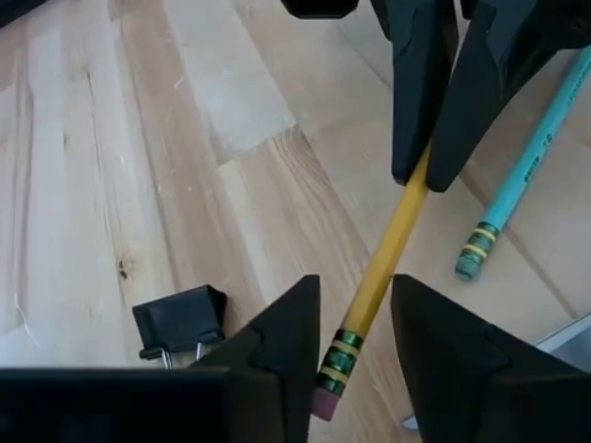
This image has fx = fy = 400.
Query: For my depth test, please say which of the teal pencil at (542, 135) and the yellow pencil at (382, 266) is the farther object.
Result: teal pencil
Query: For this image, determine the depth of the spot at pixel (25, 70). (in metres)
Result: 0.32
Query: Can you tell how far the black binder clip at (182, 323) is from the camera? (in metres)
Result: 0.15
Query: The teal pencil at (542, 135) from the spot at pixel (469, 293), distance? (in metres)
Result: 0.07
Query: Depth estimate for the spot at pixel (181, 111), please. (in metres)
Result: 0.23
